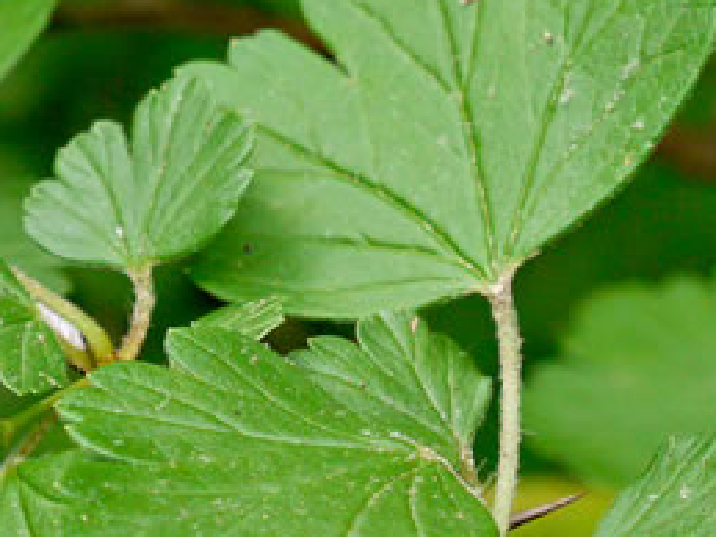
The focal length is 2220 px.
Prompt: How far away from the viewer does the light green leaf underside at (460,87) sit (cm)?
Response: 16.0 cm

Prompt: How far away from the viewer does the leaf petiole at (507,399) sit (cm)?
Response: 14.9 cm

Prompt: What length does the leaf petiole at (507,399) have (cm)?
Response: 1.8 cm

